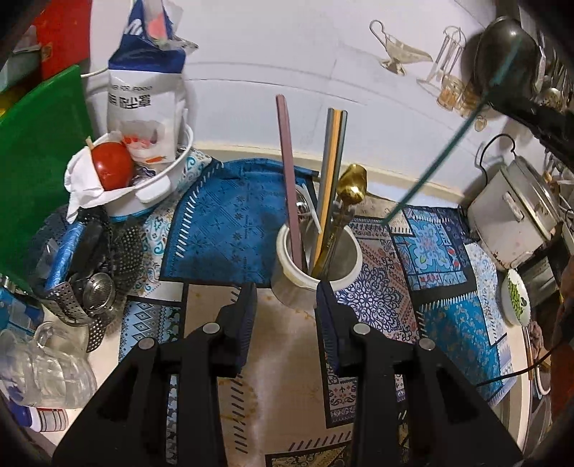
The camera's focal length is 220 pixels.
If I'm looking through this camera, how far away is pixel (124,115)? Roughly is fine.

17 centimeters

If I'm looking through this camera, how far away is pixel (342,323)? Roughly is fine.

8 centimeters

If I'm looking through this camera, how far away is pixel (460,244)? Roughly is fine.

41 centimeters

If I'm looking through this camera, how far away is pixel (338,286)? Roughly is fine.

20 centimeters

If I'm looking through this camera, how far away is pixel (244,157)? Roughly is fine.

39 centimeters

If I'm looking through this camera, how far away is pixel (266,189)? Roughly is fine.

39 centimeters

